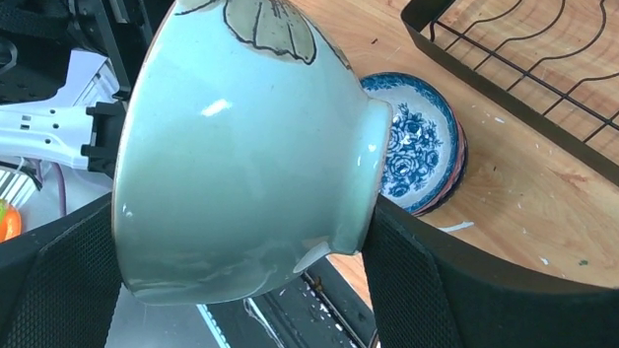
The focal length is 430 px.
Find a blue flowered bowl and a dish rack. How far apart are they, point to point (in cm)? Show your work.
Blue flowered bowl: pixel (421, 158), depth ≈ 36.3 cm
Dish rack: pixel (546, 15), depth ≈ 39.0 cm
Gap across the image ≈ 18.3 cm
Depth gap = 39.0 − 36.3 = 2.7 cm
Straight-line distance = √(gap across the image² + depth gap²) = √(18.3² + 2.7²) = 18.5 cm
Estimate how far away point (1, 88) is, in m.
0.292
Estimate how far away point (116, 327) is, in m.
0.575
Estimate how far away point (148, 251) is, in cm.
10.5
